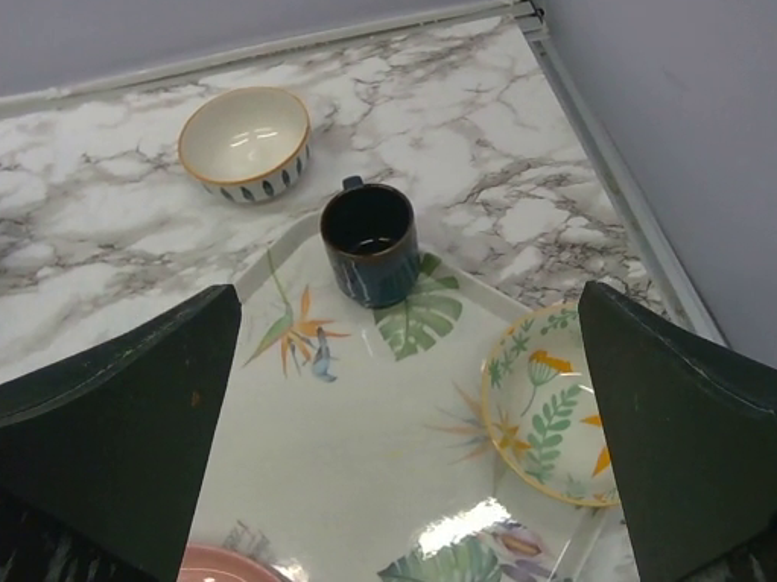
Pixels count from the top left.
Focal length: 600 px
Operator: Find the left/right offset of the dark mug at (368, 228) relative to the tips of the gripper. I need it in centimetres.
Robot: 3.9cm left
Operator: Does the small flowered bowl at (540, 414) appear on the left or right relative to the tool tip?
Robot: right
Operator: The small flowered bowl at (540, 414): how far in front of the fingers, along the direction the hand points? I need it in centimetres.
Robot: approximately 7.2cm
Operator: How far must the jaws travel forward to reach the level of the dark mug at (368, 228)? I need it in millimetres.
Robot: approximately 201mm
